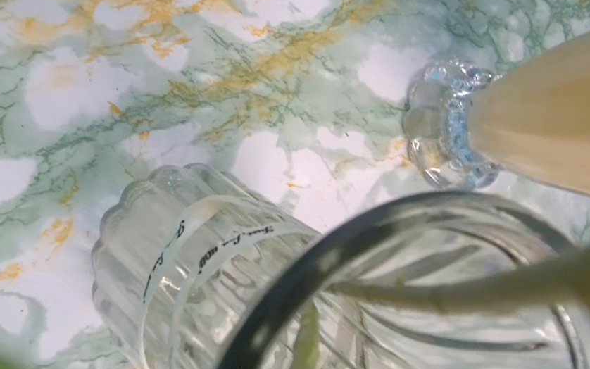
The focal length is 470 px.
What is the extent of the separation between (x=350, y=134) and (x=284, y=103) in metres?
0.052

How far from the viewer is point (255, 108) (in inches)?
11.80

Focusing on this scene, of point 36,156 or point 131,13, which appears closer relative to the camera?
point 36,156

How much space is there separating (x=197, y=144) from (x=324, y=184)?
0.299 ft

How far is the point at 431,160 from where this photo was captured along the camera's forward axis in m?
0.363

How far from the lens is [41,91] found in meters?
0.237

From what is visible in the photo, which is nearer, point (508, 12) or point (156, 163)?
point (156, 163)

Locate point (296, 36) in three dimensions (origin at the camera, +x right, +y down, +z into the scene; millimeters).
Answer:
(-1, -92, 311)

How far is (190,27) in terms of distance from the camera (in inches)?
10.89

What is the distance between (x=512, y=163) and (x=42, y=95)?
280 mm

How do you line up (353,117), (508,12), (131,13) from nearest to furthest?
(131,13) → (353,117) → (508,12)

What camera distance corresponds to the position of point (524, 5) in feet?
1.338

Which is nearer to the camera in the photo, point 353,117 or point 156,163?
point 156,163

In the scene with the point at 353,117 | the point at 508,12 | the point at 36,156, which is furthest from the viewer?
the point at 508,12

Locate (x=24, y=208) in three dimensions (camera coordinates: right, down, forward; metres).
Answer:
(-0.147, 0.012, 0.236)

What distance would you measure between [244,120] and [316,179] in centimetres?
6.2

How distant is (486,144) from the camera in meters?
0.330

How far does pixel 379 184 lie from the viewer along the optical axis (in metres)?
0.346

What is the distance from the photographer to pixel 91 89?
0.821 feet

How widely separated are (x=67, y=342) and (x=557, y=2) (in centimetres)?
44.2

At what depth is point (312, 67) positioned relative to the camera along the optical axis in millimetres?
318

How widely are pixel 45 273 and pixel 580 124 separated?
0.282 m

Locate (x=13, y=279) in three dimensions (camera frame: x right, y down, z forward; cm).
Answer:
(-15.1, 4.8, 23.5)
